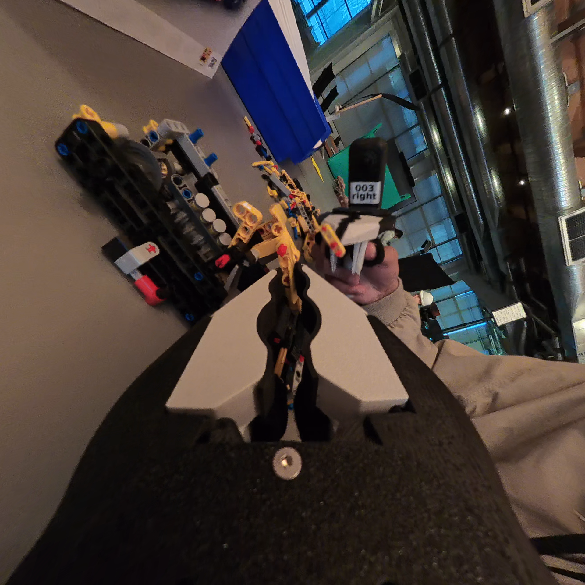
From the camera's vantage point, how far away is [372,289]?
1.173 ft

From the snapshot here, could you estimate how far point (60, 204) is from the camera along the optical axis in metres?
0.11

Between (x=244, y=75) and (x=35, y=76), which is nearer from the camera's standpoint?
(x=35, y=76)

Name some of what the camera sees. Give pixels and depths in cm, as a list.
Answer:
- table [47, 316]: 9.2 cm
- bin [272, 82]: 38.9 cm
- small beam [331, 239]: 20.4 cm
- brick sub-assembly [278, 243]: 13.9 cm

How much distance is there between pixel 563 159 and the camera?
2.68m

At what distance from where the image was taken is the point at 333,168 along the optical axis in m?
1.35

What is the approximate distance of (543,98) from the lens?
8.173ft

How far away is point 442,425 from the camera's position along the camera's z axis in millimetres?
60

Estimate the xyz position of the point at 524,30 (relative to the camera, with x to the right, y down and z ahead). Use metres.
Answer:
(2.185, -2.469, 2.309)

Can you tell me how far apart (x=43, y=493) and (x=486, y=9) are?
5.55 meters

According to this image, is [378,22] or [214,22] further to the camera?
[378,22]

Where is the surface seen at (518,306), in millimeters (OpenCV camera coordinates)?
(2854, 175, 3101)

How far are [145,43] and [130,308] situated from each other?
255 millimetres

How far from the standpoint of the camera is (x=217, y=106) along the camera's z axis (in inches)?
12.20

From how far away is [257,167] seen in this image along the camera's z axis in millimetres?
355

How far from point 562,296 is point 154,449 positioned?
16.807 feet

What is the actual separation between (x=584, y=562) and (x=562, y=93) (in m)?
3.99

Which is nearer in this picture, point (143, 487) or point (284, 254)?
point (143, 487)
